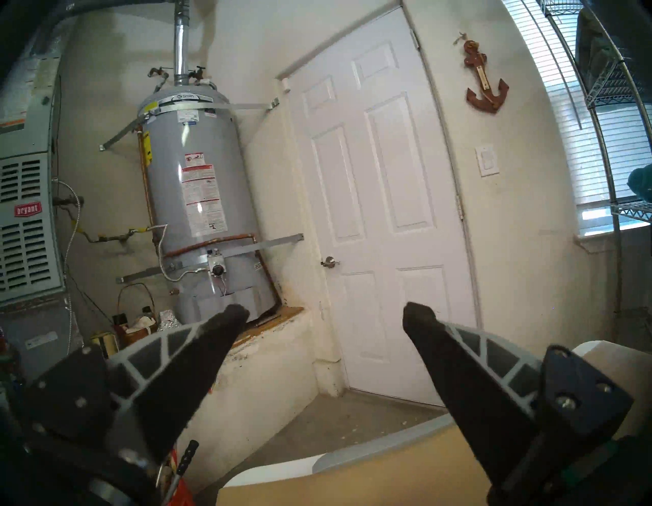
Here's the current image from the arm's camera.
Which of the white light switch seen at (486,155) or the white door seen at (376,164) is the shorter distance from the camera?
The white light switch.
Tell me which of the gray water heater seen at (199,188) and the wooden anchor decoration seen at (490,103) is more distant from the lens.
The gray water heater.
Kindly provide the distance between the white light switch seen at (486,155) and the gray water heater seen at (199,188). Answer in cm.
~138.5 centimeters.
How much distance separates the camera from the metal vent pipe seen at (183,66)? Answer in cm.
~145.8 centimeters.
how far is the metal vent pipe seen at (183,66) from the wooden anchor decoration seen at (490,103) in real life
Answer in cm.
~187.0 centimeters.
